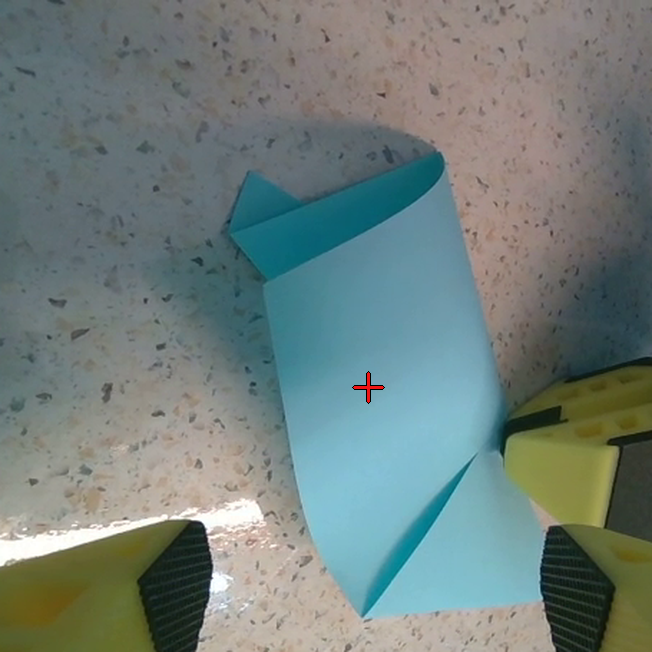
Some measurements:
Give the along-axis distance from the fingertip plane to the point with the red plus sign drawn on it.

7.1 centimeters

